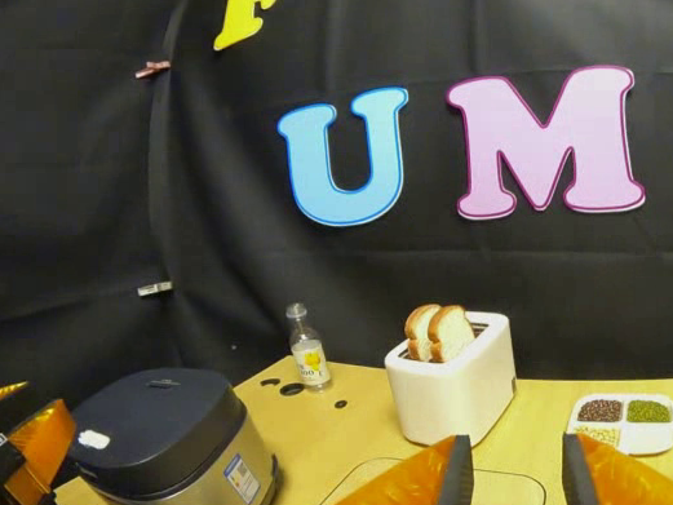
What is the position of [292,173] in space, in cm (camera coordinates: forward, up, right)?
(94.7, 20.0, -11.1)

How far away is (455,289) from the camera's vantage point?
0.79 m

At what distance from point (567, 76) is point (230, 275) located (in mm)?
928

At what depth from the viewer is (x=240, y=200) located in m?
1.00

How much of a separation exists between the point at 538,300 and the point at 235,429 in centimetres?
58.6

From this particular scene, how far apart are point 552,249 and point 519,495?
0.49m

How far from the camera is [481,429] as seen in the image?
51.0cm

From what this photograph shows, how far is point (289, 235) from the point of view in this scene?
991 millimetres

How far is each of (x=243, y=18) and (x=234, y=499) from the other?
1144 millimetres

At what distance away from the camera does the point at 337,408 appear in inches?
27.52

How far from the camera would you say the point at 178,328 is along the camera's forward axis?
1.12 meters

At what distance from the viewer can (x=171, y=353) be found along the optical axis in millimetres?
1141

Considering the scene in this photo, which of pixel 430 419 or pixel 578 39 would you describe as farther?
pixel 578 39

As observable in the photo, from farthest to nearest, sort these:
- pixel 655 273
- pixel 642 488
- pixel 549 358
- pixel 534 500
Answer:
pixel 549 358 > pixel 655 273 > pixel 534 500 > pixel 642 488

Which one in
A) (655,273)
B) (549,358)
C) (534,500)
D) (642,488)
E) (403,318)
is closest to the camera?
(642,488)

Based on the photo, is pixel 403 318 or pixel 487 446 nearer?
pixel 487 446

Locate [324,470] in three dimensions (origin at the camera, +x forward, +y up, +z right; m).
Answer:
(0.518, -0.341, -0.049)

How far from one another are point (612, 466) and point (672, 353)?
2.388 feet

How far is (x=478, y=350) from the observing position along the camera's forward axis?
0.52 m

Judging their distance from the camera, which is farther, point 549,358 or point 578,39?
point 549,358

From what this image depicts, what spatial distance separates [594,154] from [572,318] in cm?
35.5

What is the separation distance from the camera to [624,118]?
55.5cm

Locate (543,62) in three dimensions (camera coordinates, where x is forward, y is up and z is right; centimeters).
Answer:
(62.0, 40.9, 34.4)
